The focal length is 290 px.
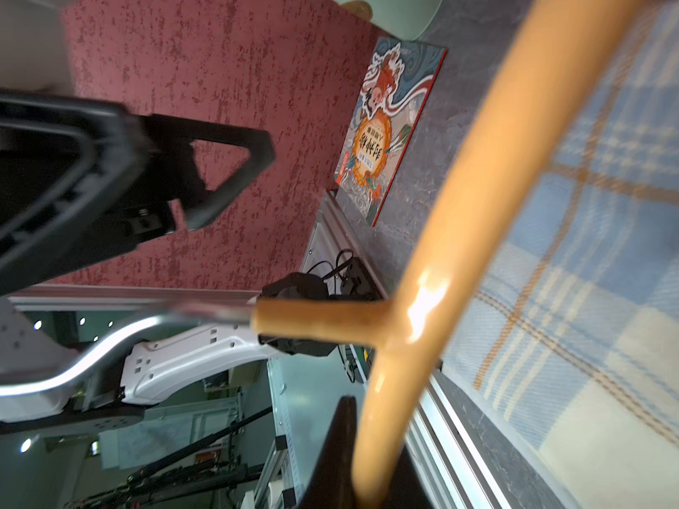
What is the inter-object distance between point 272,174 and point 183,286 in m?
0.312

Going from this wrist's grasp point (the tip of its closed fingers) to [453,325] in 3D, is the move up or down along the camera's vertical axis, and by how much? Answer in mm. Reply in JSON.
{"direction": "up", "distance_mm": 40}

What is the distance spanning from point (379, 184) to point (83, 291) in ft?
1.939

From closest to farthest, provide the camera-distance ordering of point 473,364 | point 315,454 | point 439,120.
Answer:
point 473,364
point 439,120
point 315,454

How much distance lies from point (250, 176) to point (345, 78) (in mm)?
435

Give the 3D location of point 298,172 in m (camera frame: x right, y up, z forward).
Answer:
(-0.081, 0.156, 0.590)

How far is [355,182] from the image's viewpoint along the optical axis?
488 millimetres

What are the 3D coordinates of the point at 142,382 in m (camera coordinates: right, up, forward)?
(-0.226, -0.138, 0.352)

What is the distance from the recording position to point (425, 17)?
0.347 m

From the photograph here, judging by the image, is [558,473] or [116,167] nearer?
[116,167]

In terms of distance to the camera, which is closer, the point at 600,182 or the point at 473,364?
the point at 600,182

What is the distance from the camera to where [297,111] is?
20.59 inches

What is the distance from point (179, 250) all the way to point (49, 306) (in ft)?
0.738

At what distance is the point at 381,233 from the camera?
0.416 meters

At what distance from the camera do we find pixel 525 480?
0.700 feet

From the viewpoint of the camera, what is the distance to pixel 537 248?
192 millimetres

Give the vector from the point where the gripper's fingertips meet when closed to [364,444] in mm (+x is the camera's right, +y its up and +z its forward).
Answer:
(-3, 14, -39)

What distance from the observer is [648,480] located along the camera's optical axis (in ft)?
0.488

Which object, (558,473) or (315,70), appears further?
(315,70)

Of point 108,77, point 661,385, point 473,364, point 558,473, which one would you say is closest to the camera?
point 661,385

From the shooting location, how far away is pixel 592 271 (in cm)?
16.4

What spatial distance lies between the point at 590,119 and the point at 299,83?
453 millimetres

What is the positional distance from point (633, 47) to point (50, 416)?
551mm

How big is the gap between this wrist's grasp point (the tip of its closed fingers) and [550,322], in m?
0.162

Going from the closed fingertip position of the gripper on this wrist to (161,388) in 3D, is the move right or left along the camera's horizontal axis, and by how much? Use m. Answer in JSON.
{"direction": "left", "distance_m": 0.214}

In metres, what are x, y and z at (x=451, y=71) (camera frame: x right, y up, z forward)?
(0.129, 0.195, 0.314)

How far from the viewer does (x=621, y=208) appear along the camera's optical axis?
150mm
